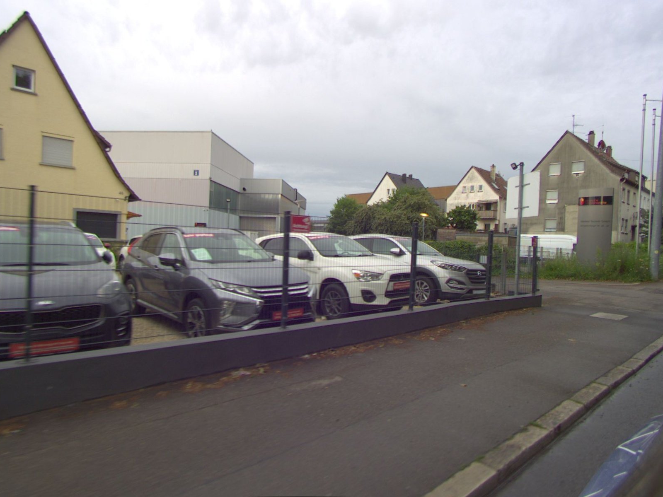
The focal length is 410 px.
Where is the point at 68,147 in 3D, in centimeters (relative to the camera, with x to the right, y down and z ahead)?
(-1178, -437, 1752)

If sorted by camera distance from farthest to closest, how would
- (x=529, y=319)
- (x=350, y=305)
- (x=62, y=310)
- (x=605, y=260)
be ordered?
(x=605, y=260), (x=529, y=319), (x=350, y=305), (x=62, y=310)

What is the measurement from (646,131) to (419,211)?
28.7 metres

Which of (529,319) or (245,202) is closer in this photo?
(529,319)

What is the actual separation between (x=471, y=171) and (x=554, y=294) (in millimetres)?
52825

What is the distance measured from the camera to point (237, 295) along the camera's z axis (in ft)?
16.9

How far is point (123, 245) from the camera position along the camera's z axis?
136 inches

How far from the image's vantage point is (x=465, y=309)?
7.38 metres

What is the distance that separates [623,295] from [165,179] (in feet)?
131

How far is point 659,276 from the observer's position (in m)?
17.9

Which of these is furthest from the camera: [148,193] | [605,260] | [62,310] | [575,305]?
[148,193]

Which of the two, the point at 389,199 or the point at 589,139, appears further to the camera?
the point at 389,199

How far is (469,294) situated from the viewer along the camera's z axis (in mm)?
8915

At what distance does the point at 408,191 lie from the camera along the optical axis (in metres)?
57.3

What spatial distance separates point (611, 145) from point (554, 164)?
1419 centimetres

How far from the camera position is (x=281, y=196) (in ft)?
173

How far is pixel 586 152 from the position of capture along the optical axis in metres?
42.4

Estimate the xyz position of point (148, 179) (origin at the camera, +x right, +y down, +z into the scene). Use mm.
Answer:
(-19299, -7018, 42059)

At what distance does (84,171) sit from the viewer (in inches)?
706

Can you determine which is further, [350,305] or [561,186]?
[561,186]

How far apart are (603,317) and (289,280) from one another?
22.1 ft

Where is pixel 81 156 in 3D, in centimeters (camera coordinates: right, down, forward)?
(-1136, -403, 1782)

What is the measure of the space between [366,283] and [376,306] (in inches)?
15.9
